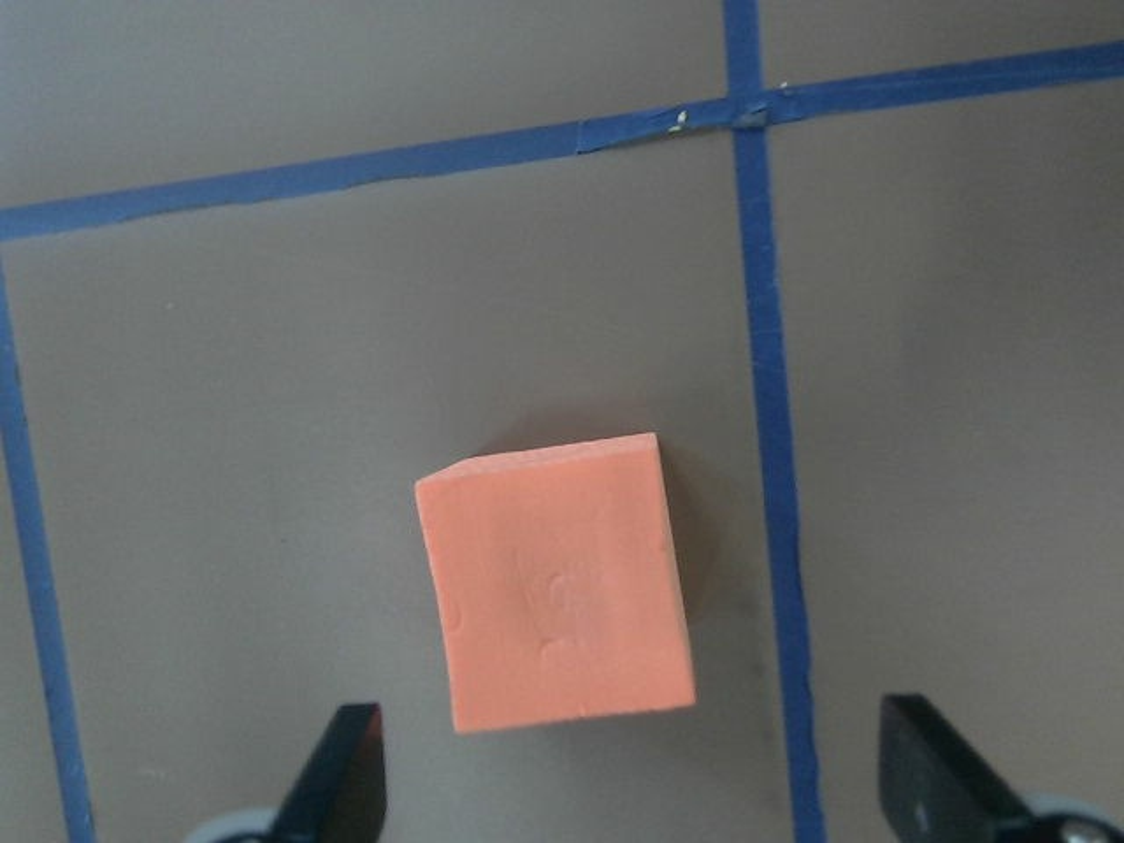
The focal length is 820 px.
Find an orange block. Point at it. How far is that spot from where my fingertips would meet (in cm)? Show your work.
Where the fingertips would meet: at (626, 717), depth ~ 16.0 cm
Orange block: at (548, 540), depth ~ 19.1 cm
Forward = object depth - fingertip depth = 19.1 - 16.0 = 3.1 cm
Right of the fingertips ~ -1.6 cm
Down from the fingertips ~ -3.1 cm
Distance = sqrt(forward**2 + right**2 + down**2) = sqrt(3.1**2 + (-1.6)**2 + (-3.1)**2) = 4.7 cm
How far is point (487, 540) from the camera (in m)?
0.19
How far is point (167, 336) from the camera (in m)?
0.26
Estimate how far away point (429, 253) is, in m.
0.25
